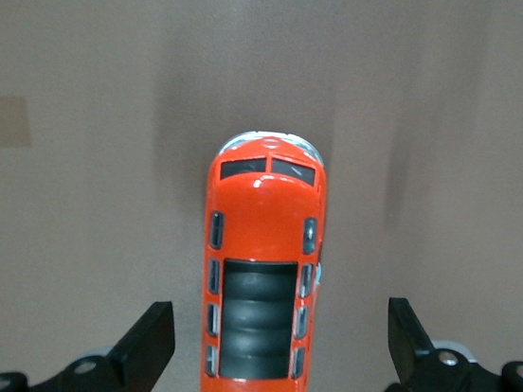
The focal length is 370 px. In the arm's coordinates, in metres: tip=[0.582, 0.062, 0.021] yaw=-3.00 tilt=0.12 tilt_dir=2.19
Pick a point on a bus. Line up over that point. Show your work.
Bus: at (266, 260)
Going straight down, the gripper lands at: (283, 307)
Gap right in the picture ≈ -0.004 m
Gap up in the picture ≈ 0.035 m
Picture right, in the arm's axes = (cos(yaw), sin(yaw)) = (cos(-3.00), sin(-3.00)) = (-0.990, -0.141)
Picture up, in the arm's axes = (-sin(yaw), cos(yaw)) = (0.141, -0.990)
Move = gap right · picture right + gap up · picture up = -0.004 · (-0.990, -0.141) + 0.035 · (0.141, -0.990) = (0.009, -0.034) m
New position = tip + move = (0.582, 0.062) + (0.009, -0.034) = (0.591, 0.028) m
Length of the move = √(0.009² + (-0.034)²) = 0.035 m
Lined up to begin with (within 0.02 m)? 0.035 ≥ 0.02, so no
